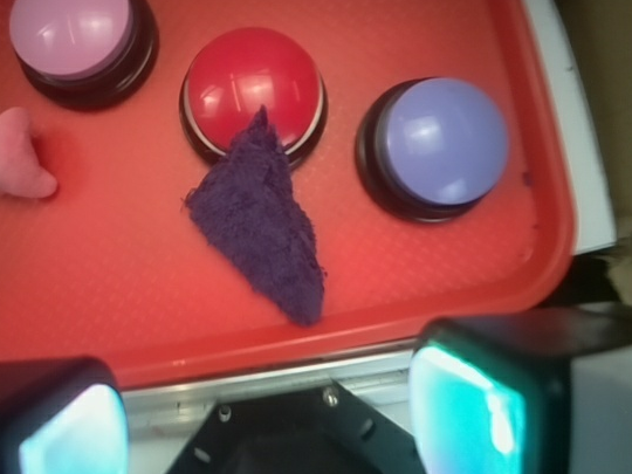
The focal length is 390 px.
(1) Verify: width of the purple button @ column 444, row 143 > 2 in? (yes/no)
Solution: yes
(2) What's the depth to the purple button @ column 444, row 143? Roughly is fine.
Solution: 8 in
